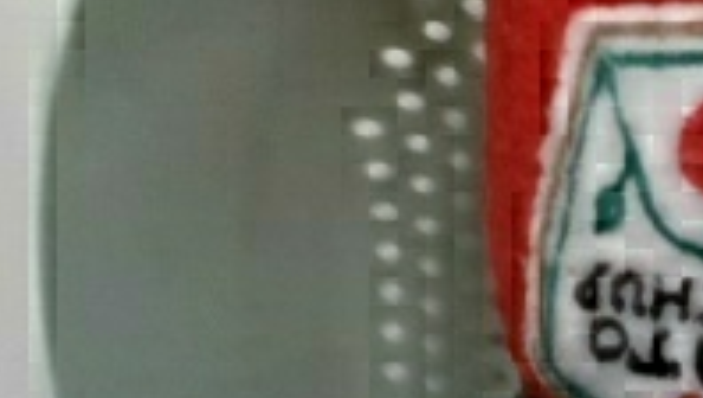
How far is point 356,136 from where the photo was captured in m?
0.182

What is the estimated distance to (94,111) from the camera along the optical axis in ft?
0.597

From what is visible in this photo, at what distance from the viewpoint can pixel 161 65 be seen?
0.180 m

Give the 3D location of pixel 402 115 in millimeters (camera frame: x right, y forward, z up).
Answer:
(8, 181, 14)

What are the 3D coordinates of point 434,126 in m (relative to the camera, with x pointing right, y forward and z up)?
(0.014, 0.181, 0.012)

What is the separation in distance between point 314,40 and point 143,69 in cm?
2.7

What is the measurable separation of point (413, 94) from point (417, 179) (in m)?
0.014

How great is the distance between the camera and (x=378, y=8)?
0.177 metres

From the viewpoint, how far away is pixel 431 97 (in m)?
0.180

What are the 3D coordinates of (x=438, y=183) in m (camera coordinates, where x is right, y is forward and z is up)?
(0.014, 0.183, 0.003)

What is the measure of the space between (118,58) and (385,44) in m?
0.042

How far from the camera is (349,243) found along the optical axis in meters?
0.185

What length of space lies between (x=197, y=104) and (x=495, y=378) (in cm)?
6.7

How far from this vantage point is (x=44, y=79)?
0.182m

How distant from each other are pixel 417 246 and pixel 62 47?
0.210ft

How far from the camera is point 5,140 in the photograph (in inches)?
7.21

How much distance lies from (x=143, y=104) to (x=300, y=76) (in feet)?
0.082

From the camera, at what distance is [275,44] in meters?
0.179
